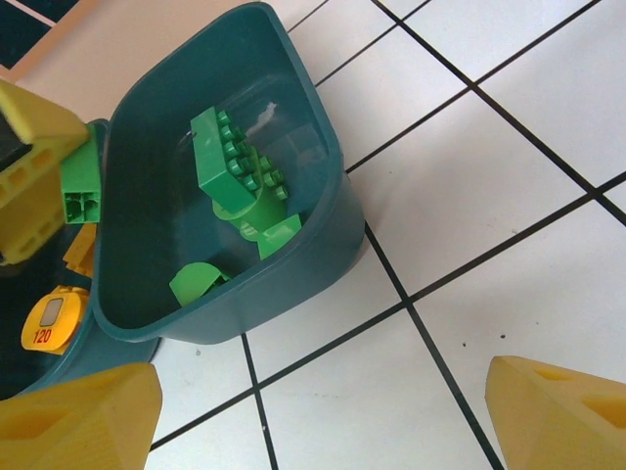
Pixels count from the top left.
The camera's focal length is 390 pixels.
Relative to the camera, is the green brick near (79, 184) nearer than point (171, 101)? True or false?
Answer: true
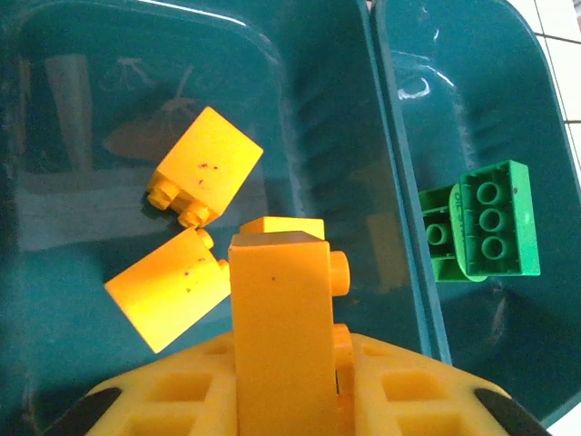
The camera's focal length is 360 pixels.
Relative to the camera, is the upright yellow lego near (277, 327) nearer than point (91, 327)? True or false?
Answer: true
